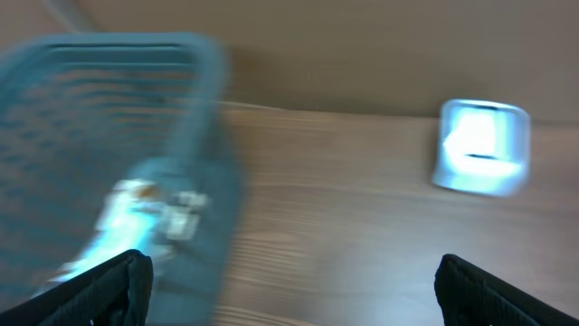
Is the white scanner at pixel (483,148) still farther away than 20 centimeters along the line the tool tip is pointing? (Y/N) Y
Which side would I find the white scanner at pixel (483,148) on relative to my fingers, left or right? Right
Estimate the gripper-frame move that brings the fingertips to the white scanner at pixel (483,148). Right by 28.8 centimeters, down by 9.8 centimeters and forward by 33.1 centimeters
